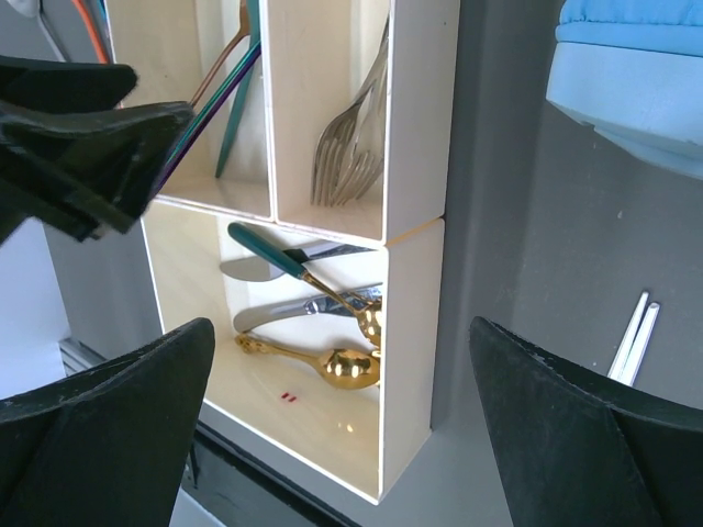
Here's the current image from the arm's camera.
Question: How far off is the spot at column 78, row 505 from whoever took this picture?
Answer: The depth is 75 millimetres.

Question: how far apart the spot at column 170, row 288 and the spot at column 102, row 331
Answer: It comes to 359 millimetres.

Question: What's the camera's distance to the spot at column 332, row 203?
Answer: 267 millimetres or so.

Question: Estimate how far from the lens the spot at column 500, row 424 is.
Answer: That's 120 millimetres.

Question: Give the 3D distance separating the spot at column 536, row 166 and the spot at column 500, row 424.
Answer: The distance is about 151 millimetres.

